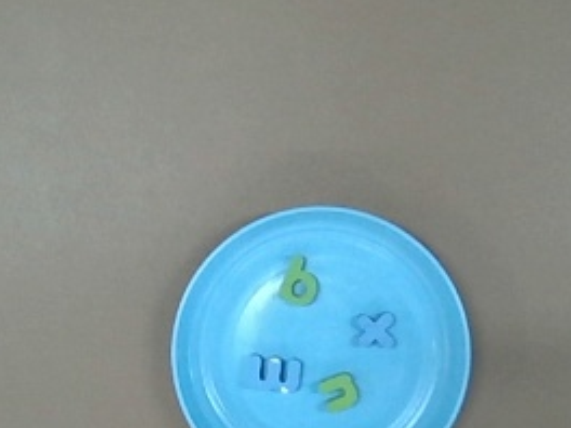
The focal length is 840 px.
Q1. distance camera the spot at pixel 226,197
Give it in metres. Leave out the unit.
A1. 0.585

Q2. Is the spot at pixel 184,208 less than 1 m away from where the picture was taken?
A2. yes

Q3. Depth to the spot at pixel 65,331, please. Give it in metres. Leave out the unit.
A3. 0.583

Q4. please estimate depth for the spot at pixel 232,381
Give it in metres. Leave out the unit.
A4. 0.572

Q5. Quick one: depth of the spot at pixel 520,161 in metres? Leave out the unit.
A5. 0.584

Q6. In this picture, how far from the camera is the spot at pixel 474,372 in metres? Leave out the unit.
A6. 0.576

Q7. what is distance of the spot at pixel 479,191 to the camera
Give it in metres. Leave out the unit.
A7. 0.583

